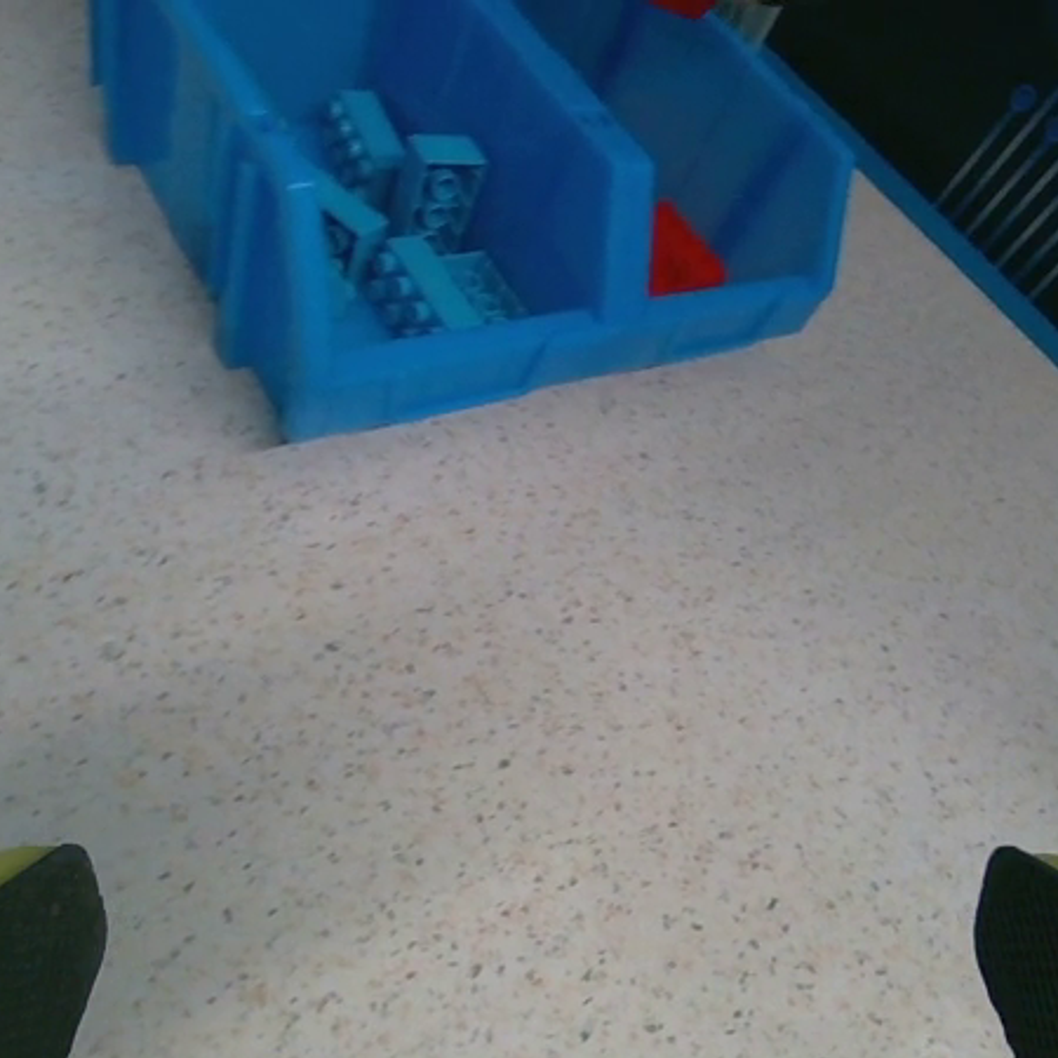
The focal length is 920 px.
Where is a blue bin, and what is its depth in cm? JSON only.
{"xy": [577, 177], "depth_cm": 38.6}
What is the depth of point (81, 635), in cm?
30.0
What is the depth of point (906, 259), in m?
0.662
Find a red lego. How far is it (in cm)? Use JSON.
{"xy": [685, 264], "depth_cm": 51.1}
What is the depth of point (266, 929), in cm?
27.0
